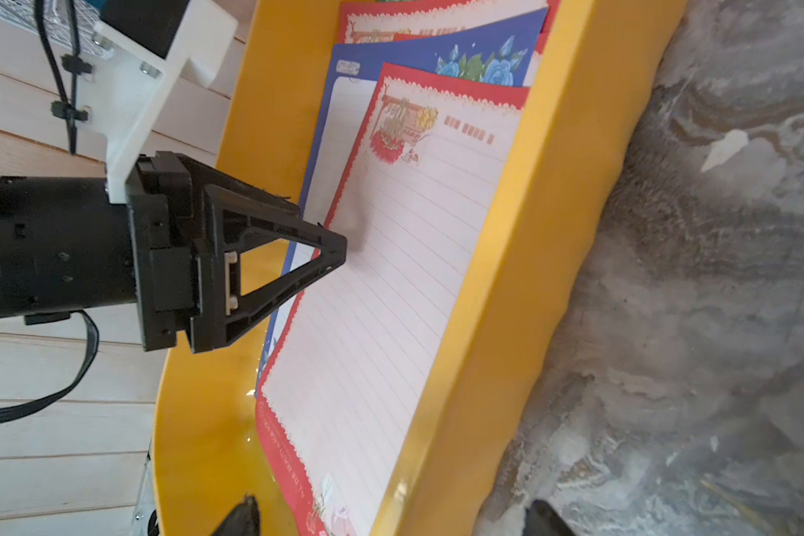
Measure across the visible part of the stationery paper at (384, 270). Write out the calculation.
Actual span: about 24.6 cm
Edge pixels: (294, 513), (456, 78)
Span in pixels = sqrt((456 - 294)^2 + (513 - 78)^2) = 464 px
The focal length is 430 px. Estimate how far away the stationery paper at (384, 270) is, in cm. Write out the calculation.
Distance = focal length * actual span / span in pixels = 430 * 24.6 / 464 = 22.8 cm
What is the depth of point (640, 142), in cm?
14.4
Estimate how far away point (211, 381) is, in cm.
32.3
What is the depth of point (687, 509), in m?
0.12
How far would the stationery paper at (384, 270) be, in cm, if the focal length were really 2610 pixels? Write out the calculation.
Distance = focal length * actual span / span in pixels = 2610 * 24.6 / 464 = 138.4 cm
